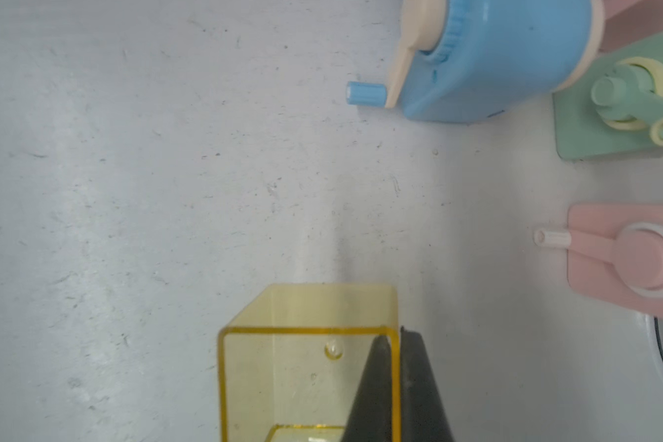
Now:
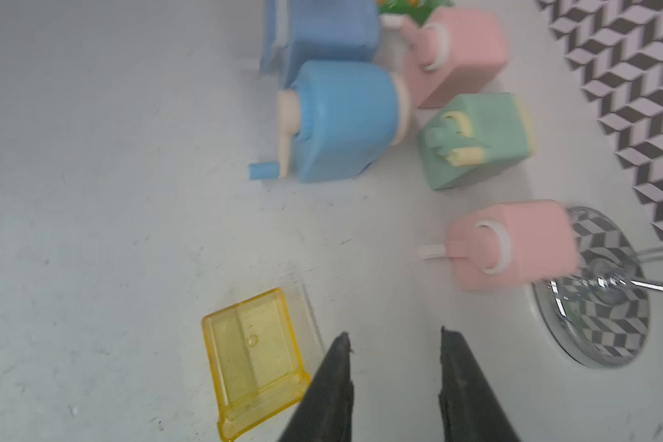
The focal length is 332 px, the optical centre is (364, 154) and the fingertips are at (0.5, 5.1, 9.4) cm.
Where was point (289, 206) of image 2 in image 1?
[386, 145]
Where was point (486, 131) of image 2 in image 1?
out of view
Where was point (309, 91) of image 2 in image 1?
out of view
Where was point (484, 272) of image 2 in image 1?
[631, 289]
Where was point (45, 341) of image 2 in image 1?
[100, 255]
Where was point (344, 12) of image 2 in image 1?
out of view
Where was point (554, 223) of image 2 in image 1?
out of view
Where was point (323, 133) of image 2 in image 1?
[472, 54]
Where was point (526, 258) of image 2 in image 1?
out of view
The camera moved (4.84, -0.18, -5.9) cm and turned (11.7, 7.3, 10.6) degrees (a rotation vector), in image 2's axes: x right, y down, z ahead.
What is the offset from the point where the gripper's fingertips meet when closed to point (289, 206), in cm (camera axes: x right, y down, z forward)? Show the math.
In image 1: (386, 145)
Lens distortion: small
Corrected for the turn = (386, 145) rotated by (-11.7, -7.3, -10.6) degrees = (348, 213)
Disparity in x = 348 - 289 = 59 px
Pixels from centre = 348 - 364 = -16 px
Depth = (focal length * move right - pixels from centre * move ahead) / disparity = (332 * 4.84 - (-16) * (-5.9)) / 59 = (1606.88 - 94.4) / 59 = 1512.48 / 59 = 25.6 cm
Right of the camera: about -5.9 cm
Down from the camera: about 3.8 cm
From the fingertips = (right, down, depth) - fingertips = (-5.9, 3.8, 25.6) - (0.5, 5.1, 9.4) = (-6.4, -1.3, 16.2) cm
Would closing now pinch that exact spot? no
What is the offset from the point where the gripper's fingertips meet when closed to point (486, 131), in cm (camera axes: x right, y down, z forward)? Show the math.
In image 1: out of view, so can't triangulate
Depth: about 24.3 cm
Right of the camera = (x - centre x) * depth / focal length = (486 - 364) * 24.3 / 332 = 8.9 cm
Down from the camera = (y - centre y) * depth / focal length = (131 - 154) * 24.3 / 332 = -1.7 cm
From the fingertips = (right, down, depth) - fingertips = (8.9, -1.7, 24.3) - (0.5, 5.1, 9.4) = (8.4, -6.8, 14.9) cm
Would closing now pinch that exact spot? no
